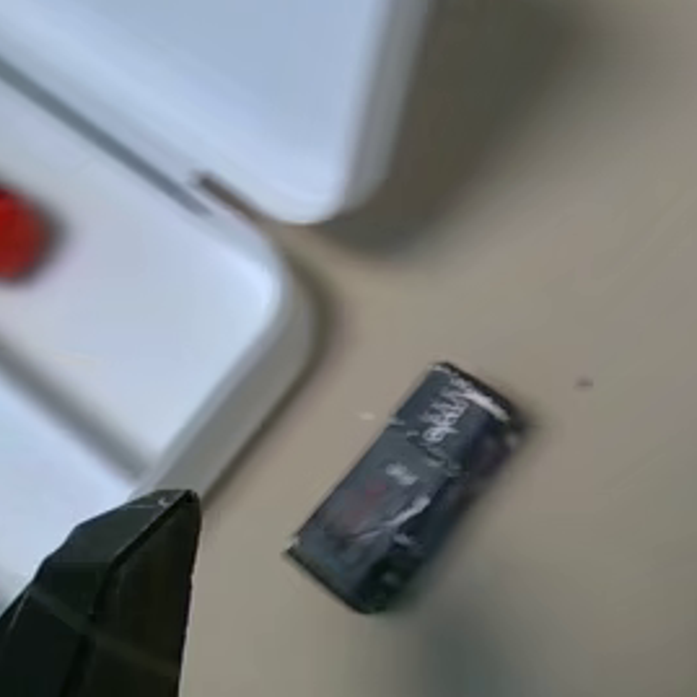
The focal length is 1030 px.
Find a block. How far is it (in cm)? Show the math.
Location: (400, 485)
Opposite edges: (329, 592), (494, 389)
Size in pixels = √((494 − 329)² + (592 − 389)²) = 262 px
True size ≈ 4.3 cm
Depth = focal length × true size ÷ size in pixels = 1030 × 4.3 ÷ 262 = 16.9 cm
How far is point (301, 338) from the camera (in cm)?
19.0
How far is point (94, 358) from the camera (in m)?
0.194
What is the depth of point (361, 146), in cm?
16.7
